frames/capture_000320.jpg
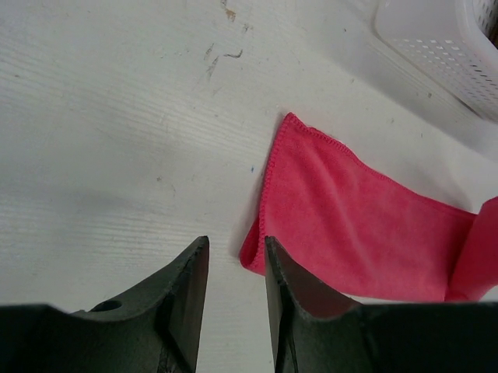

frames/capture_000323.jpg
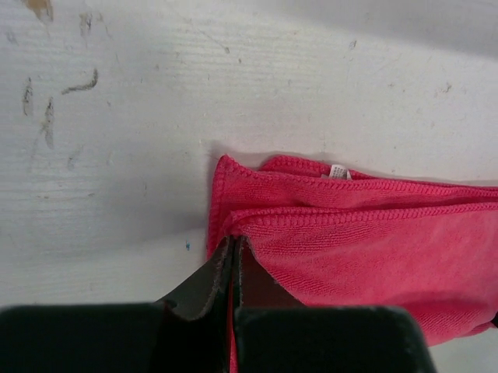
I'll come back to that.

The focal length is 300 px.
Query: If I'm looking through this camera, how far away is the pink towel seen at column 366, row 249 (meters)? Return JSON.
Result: {"answer_m": 0.19}
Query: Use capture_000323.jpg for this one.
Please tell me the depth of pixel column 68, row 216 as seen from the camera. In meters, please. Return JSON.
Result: {"answer_m": 0.14}
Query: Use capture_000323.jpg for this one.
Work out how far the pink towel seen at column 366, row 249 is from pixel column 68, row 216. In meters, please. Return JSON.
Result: {"answer_m": 0.17}
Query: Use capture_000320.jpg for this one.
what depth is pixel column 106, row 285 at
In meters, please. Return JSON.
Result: {"answer_m": 0.22}
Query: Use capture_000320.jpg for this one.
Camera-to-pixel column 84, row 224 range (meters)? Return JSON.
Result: {"answer_m": 0.20}
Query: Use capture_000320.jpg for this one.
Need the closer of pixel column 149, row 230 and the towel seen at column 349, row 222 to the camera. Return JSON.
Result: {"answer": "pixel column 149, row 230"}
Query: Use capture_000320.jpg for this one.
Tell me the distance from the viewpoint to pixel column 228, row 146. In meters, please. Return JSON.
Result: {"answer_m": 0.24}
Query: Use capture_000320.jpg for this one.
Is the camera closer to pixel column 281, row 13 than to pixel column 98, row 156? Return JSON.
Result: {"answer": false}
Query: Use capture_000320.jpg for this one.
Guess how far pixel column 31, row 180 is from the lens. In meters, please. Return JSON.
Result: {"answer_m": 0.18}
